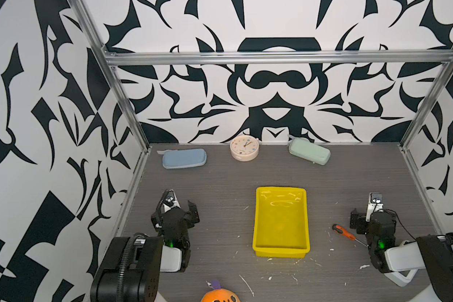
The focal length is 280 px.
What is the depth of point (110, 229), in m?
1.029
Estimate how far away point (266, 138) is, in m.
1.248
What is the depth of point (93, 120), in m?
0.928
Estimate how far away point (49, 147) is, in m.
0.732
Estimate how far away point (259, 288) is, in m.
0.855
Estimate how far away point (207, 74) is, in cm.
103.3
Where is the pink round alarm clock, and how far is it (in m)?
(244, 149), 1.183 m
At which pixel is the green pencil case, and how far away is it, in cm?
(302, 147), 119.5 cm
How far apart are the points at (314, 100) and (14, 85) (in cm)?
92.0
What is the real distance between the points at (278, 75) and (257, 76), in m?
0.078
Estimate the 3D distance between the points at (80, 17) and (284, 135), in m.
0.824
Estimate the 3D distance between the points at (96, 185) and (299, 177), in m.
0.742
